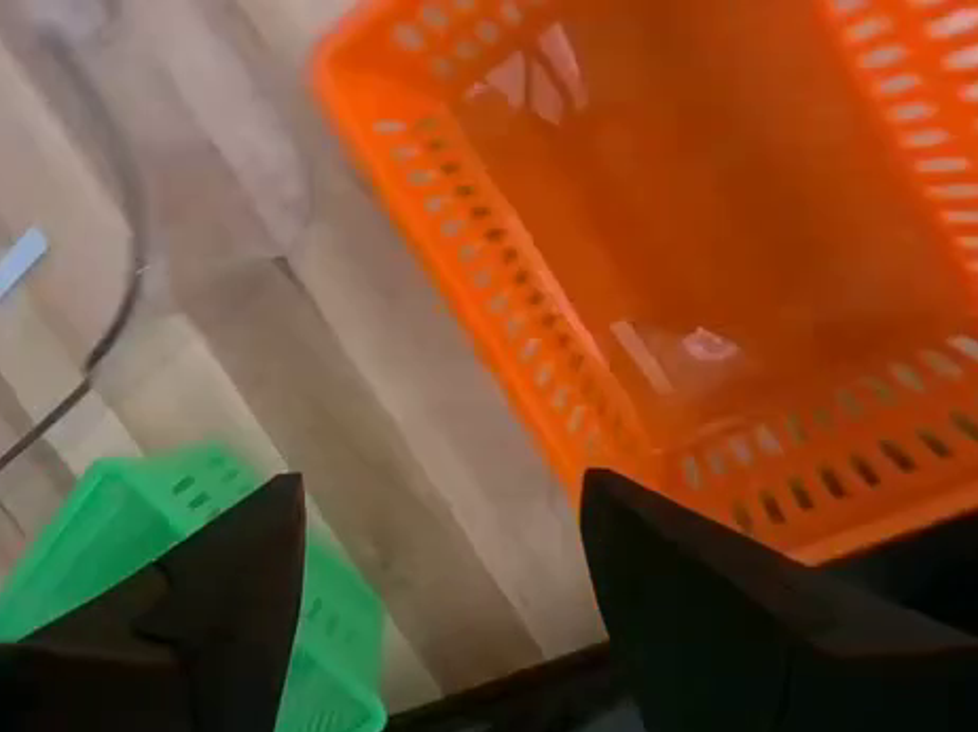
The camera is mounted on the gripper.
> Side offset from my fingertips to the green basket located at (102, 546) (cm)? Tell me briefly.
Roughly 10.6 cm left.
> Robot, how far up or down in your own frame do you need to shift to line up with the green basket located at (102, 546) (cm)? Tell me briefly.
You need 7.5 cm down.
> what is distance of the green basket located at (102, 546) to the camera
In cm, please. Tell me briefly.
I'd say 22.7 cm.
